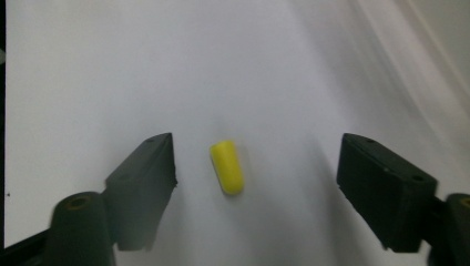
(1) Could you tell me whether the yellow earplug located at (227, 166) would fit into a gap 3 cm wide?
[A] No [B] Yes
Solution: B
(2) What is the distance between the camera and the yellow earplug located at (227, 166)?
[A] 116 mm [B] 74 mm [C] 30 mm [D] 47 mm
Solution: A
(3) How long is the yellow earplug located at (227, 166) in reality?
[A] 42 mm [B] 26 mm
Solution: B
